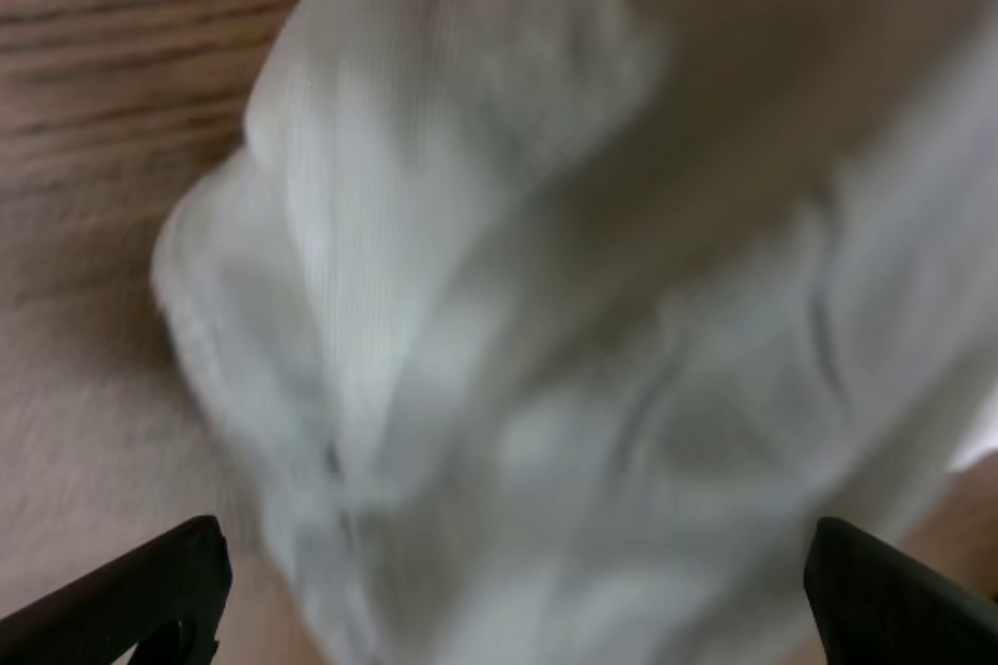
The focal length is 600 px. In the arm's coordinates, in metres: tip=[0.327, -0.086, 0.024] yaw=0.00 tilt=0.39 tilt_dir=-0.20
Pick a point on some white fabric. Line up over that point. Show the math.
White fabric: pixel (544, 508)
Going straight down, the gripper lands at: (460, 429)
Gap right in the image ≈ 0.019 m
Gap up in the image ≈ -0.029 m
Image right, in the arm's axes = (cos(yaw), sin(yaw)) = (cos(0.00), sin(0.00)) = (1.000, 0.000)
Image up, in the arm's axes = (-sin(yaw), cos(yaw)) = (0.000, 1.000)
Move = gap right · image right + gap up · image up = 0.019 · (1.000, 0.000) + (-0.029) · (0.000, 1.000) = (0.019, -0.029) m
New position = tip + move = (0.327, -0.086) + (0.019, -0.029) = (0.346, -0.115) m
Distance to move = √(0.019² + (-0.029)²) = 0.035 m
Lined up to begin with (within 0.02 m)? 0.035 ≥ 0.02, so no
